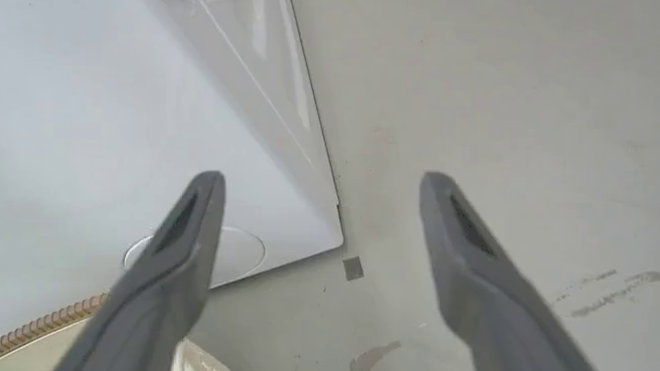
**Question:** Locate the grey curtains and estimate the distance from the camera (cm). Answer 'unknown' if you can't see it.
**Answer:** unknown

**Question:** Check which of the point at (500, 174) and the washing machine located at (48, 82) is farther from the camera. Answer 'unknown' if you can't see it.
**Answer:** the point at (500, 174)

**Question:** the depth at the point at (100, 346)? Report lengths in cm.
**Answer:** 6.8 cm

